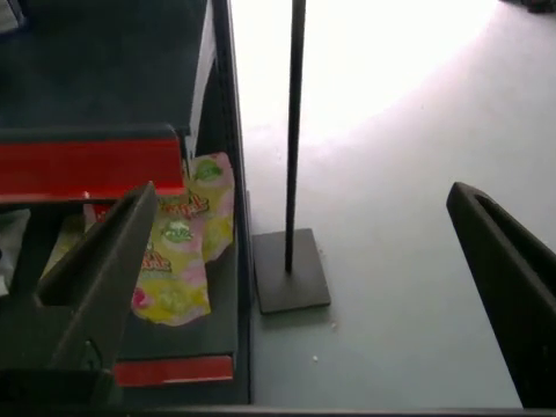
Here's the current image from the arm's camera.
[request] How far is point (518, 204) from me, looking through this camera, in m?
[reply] Maybe 1.52 m.
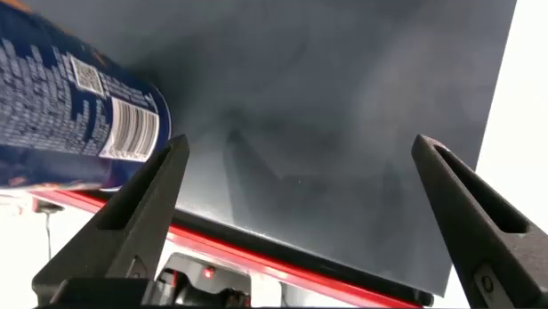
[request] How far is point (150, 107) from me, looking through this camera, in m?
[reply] Maybe 0.15 m.
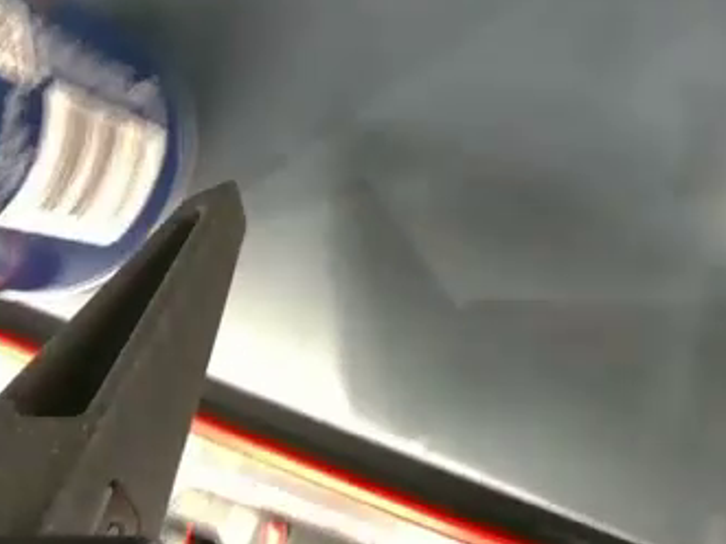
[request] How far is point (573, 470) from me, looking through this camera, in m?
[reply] Maybe 0.15 m.
